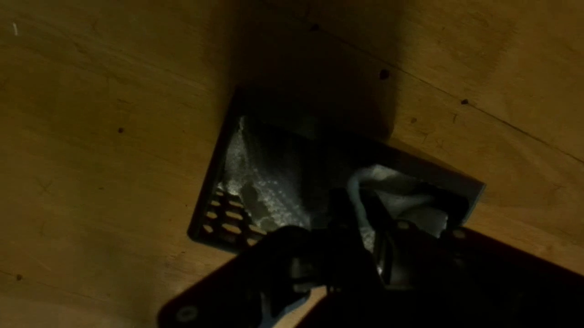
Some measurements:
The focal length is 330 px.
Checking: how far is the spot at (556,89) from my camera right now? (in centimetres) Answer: Approx. 29.8 cm.
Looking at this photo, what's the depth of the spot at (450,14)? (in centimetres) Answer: Approx. 27.3 cm.
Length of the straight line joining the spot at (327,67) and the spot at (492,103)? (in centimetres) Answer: Approx. 15.1 cm.
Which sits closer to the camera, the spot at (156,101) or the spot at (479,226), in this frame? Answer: The spot at (156,101).
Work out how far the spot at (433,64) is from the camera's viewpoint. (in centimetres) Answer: Approx. 28.3 cm.
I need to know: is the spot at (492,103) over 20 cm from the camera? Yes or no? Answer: Yes.
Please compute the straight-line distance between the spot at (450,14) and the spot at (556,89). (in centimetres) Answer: Approx. 12.2 cm.
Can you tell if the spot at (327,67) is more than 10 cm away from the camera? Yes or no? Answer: Yes.
